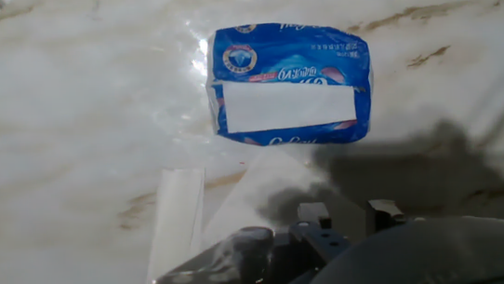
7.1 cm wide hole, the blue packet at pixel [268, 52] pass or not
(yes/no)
No.
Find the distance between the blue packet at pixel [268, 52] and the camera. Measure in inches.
In this image, the depth of the blue packet at pixel [268, 52] is roughly 14.8 in.
